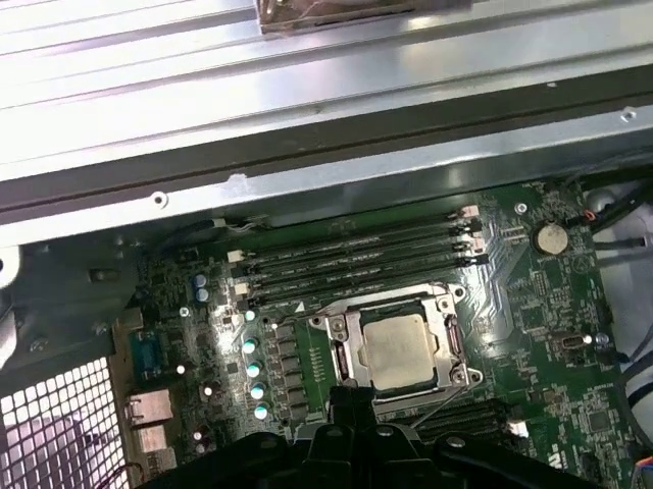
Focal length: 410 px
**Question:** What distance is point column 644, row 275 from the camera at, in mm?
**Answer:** about 280 mm

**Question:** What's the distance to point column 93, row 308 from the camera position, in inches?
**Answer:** about 7.0 in

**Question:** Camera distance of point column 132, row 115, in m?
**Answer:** about 0.289 m

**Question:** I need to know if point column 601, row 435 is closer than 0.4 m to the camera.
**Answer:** yes

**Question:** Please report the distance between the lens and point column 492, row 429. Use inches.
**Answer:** about 10.0 in

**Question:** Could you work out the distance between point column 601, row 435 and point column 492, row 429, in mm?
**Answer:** about 74 mm

